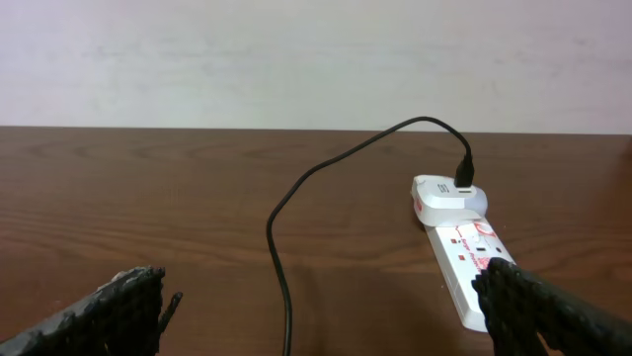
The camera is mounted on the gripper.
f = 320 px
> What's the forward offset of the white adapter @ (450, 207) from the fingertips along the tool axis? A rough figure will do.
21 cm
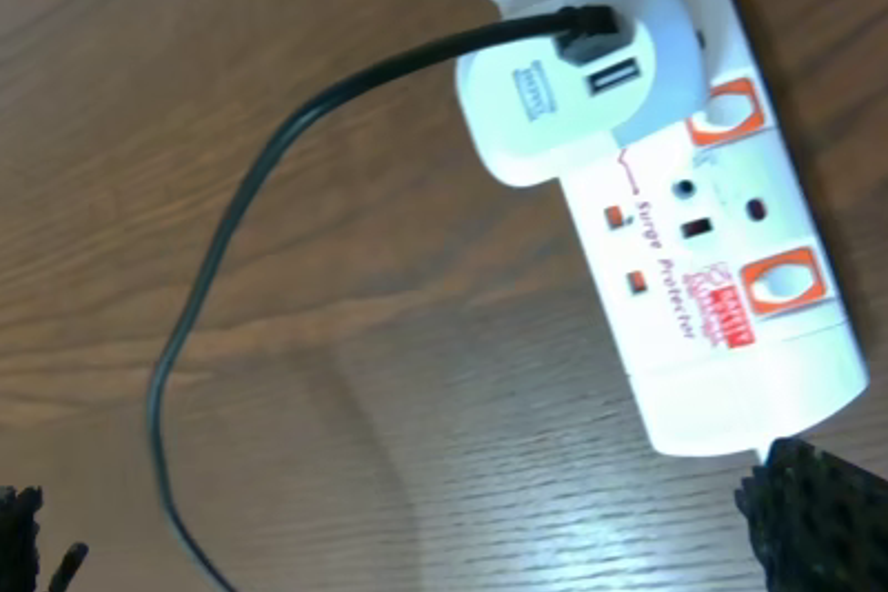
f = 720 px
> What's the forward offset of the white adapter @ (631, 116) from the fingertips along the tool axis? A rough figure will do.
12 cm
